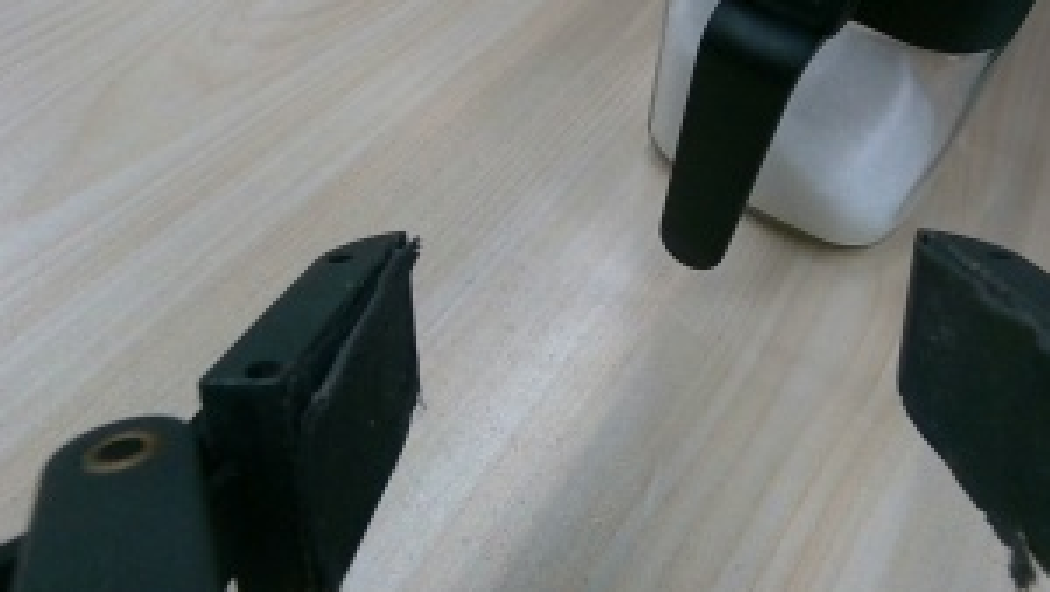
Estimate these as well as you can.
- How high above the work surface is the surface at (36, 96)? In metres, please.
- 0.000m
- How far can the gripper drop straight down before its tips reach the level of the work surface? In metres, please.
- 0.062m
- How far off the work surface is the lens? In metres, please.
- 0.154m
